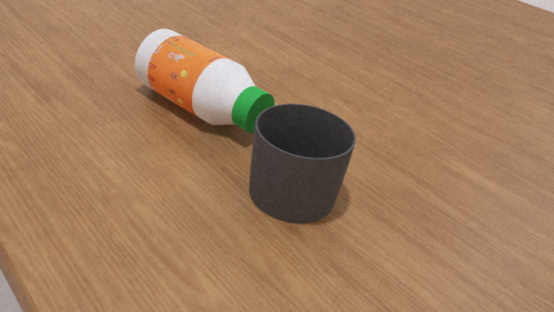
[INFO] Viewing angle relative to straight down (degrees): 55
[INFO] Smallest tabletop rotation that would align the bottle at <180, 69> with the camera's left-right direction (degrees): 39
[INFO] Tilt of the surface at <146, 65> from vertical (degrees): 13
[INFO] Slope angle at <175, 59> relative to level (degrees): 43
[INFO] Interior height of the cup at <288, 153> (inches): 1.6
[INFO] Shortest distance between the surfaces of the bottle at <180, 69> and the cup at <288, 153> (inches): 0.9
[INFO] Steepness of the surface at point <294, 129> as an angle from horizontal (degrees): 88
